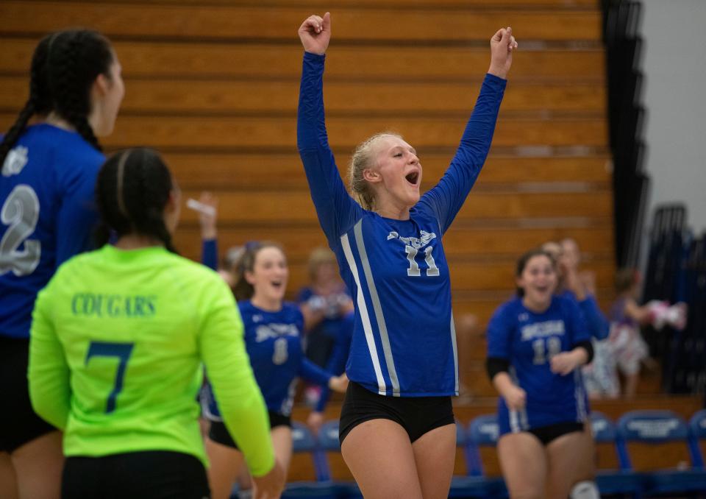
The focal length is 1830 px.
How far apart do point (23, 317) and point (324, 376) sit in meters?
7.24

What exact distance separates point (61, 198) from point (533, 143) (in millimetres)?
15860

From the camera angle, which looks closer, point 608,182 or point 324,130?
point 324,130

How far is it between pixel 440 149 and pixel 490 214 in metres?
0.93

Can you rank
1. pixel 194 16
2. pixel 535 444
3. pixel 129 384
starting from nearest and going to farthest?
pixel 129 384, pixel 535 444, pixel 194 16

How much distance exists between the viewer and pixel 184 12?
67.3 ft

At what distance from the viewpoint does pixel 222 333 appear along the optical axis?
471 centimetres

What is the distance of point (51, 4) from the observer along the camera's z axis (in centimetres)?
2011

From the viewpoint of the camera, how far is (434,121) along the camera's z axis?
2072 centimetres

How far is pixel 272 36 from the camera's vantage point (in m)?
20.8

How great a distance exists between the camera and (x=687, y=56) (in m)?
23.3

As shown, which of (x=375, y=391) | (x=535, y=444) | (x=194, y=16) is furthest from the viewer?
(x=194, y=16)

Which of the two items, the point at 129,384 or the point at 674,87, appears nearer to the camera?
the point at 129,384

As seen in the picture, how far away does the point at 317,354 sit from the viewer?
1778cm

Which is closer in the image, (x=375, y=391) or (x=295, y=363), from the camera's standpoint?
(x=375, y=391)

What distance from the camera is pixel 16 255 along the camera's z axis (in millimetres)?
5500

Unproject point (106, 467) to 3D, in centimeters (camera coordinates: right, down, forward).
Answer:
(-63, 56, 466)

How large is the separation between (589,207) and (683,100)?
9.89 ft

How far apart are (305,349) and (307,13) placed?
4715 millimetres

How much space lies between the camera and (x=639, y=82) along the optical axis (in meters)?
21.3

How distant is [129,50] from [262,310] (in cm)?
864

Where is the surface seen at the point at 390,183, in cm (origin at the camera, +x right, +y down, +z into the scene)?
(16, -27, 749)

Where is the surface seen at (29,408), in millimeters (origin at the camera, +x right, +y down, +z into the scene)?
(-937, 461, 5281)
